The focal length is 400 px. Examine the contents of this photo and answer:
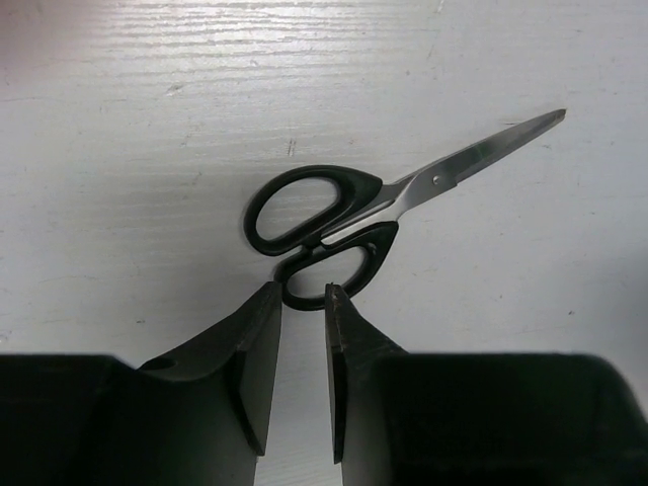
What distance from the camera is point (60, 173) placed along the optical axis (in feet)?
0.485

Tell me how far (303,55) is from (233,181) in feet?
0.185

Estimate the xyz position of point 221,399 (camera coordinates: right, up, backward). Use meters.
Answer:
(-0.015, -0.025, -0.064)

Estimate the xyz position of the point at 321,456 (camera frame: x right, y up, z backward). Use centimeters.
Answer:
(0.3, -11.6, -21.9)

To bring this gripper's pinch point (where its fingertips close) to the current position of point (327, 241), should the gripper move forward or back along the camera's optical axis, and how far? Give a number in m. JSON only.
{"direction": "forward", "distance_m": 0.025}

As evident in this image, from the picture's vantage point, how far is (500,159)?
185 mm

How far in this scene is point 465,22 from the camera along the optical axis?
0.163 m

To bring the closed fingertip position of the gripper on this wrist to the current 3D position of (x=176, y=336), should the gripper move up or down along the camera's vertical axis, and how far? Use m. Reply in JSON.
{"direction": "down", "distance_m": 0.024}

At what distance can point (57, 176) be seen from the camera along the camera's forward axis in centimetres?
14.8

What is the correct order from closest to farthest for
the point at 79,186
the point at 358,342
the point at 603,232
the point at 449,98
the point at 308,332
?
1. the point at 358,342
2. the point at 79,186
3. the point at 449,98
4. the point at 308,332
5. the point at 603,232

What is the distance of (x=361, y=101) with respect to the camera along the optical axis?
164 mm

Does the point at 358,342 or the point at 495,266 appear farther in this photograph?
the point at 495,266

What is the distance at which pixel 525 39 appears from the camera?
171 millimetres

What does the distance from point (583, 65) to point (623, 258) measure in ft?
0.367

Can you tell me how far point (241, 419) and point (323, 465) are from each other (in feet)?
0.548

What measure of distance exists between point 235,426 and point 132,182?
0.114 meters

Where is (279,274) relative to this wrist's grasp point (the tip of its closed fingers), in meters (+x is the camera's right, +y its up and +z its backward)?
(-0.011, 0.004, -0.026)

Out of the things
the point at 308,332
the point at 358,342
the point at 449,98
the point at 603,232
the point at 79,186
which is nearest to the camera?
the point at 358,342

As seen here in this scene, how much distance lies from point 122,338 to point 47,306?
3.2cm

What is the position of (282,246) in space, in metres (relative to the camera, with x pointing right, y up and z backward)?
(-0.014, 0.000, -0.170)

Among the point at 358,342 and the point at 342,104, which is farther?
the point at 342,104

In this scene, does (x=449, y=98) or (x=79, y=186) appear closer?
(x=79, y=186)

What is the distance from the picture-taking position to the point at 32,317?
0.162m

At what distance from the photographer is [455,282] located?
0.203 metres

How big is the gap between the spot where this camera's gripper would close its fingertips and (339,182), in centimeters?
5.0

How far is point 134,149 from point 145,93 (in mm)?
21

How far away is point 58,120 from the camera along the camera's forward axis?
0.142 metres
